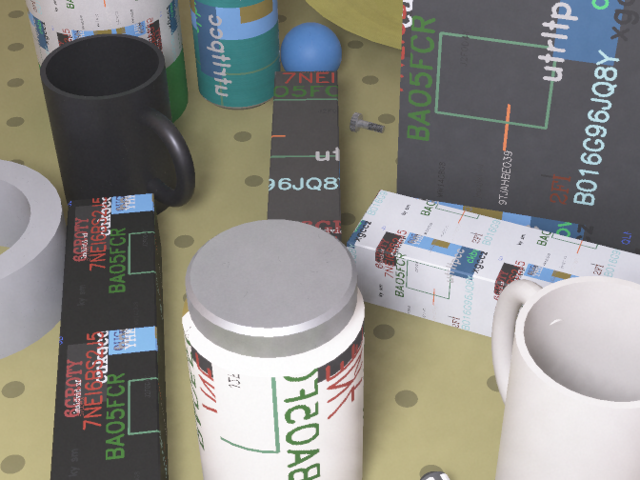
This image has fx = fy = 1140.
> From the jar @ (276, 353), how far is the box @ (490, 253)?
Roughly 18.4 cm.
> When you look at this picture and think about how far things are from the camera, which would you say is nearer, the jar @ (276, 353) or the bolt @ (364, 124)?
That would be the jar.
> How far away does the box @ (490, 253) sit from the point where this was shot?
Close to 56.0 cm.
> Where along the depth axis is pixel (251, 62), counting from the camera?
It's about 69.9 cm away.
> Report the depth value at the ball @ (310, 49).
Estimated at 71.7 cm.
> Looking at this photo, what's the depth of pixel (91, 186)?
Roughly 62.4 cm from the viewpoint.
